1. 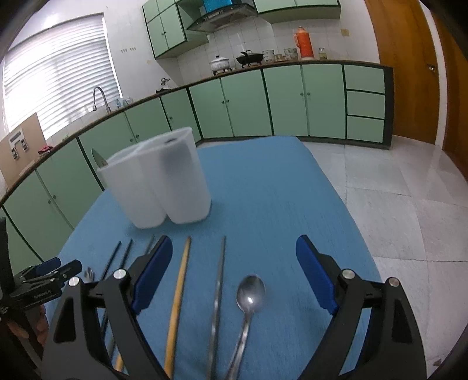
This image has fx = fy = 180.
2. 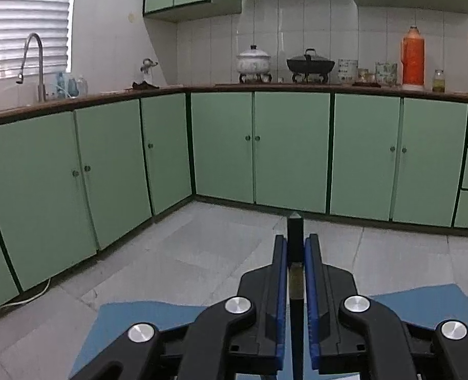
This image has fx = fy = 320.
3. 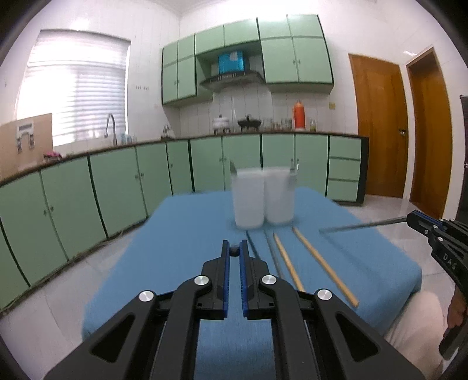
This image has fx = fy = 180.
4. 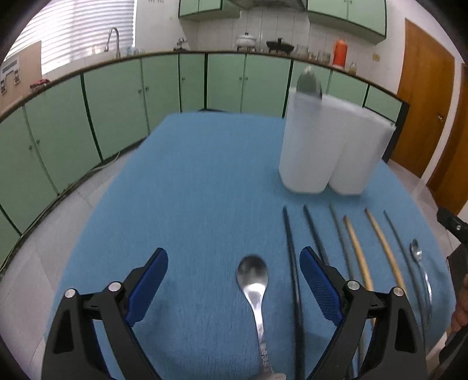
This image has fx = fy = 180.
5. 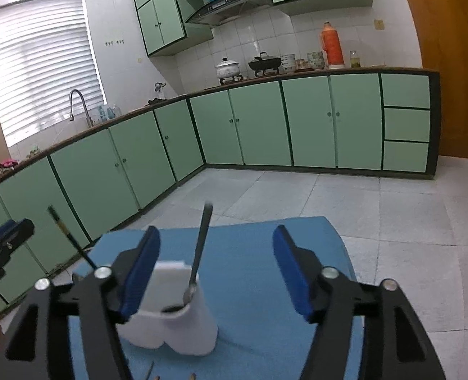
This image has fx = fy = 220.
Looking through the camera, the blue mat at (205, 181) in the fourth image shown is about 9 inches away.
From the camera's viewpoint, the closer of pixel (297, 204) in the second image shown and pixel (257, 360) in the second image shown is pixel (257, 360) in the second image shown.
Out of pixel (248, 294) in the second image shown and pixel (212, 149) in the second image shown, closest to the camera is pixel (248, 294) in the second image shown.
